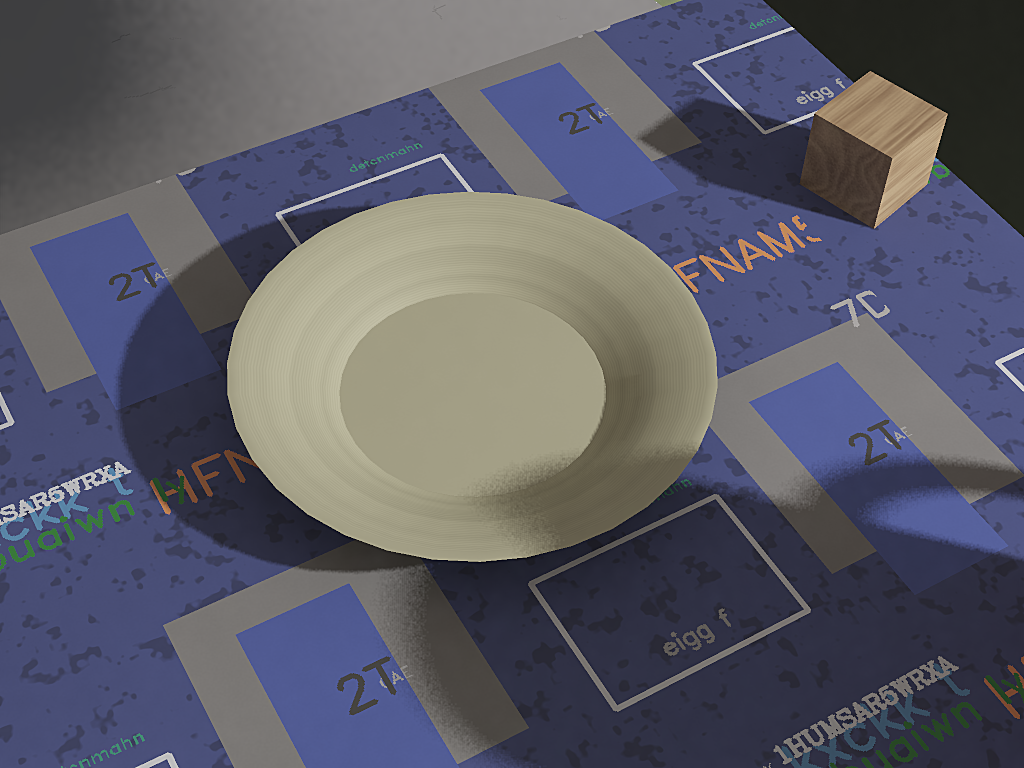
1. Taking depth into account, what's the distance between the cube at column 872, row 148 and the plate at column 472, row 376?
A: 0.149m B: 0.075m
A
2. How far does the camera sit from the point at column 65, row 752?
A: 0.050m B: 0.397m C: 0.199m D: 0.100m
B
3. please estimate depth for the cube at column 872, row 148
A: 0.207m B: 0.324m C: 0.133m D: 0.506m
D
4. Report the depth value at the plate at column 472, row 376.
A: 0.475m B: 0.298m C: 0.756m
A
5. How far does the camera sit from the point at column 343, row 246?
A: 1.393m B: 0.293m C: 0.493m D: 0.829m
C
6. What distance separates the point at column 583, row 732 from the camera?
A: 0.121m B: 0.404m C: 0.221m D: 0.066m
B
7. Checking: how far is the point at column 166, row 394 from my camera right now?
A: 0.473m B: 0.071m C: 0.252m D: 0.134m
A
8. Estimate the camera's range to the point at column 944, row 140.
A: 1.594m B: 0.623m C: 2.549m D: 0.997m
D
